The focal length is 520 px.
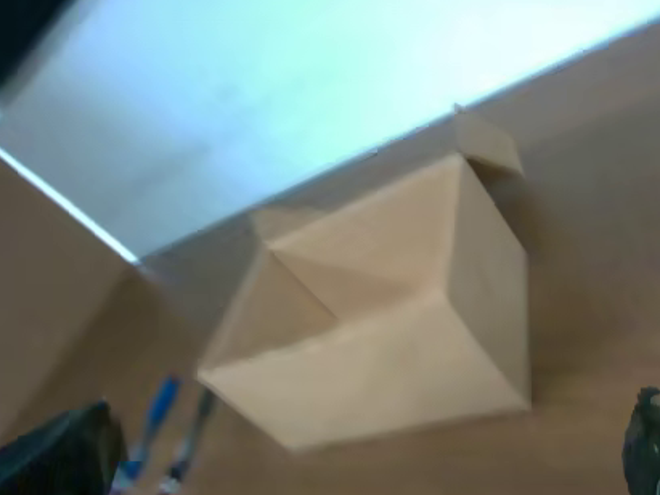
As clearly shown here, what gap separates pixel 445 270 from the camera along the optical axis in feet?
0.88

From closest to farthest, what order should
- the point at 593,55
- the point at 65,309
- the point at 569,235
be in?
the point at 569,235, the point at 593,55, the point at 65,309

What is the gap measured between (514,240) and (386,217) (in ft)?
0.32

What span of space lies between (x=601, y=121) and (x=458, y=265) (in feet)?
0.84

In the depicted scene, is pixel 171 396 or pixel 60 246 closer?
pixel 171 396

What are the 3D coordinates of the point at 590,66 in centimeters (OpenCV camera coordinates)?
(26.8, -18.6, 50.8)

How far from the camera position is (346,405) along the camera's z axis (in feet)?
1.11

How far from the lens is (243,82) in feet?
2.40

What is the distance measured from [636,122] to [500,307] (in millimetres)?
222

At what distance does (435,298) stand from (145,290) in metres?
0.79

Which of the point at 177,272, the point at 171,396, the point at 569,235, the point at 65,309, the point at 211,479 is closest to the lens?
the point at 569,235

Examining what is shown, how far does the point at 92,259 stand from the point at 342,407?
920 millimetres

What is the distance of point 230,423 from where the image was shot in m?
0.49

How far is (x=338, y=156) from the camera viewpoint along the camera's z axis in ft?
2.54

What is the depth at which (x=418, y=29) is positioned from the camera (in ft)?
1.96

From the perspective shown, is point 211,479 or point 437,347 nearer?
point 437,347

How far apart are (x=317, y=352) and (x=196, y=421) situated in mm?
279

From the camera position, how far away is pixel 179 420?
21.63 inches

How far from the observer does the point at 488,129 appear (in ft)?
1.35

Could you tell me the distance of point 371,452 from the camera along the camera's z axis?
352 mm

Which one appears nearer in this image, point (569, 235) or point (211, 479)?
point (569, 235)

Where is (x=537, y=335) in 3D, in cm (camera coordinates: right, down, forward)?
(13.3, 5.6, 32.6)

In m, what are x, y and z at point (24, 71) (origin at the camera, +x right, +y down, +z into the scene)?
(-0.485, -0.282, 0.862)
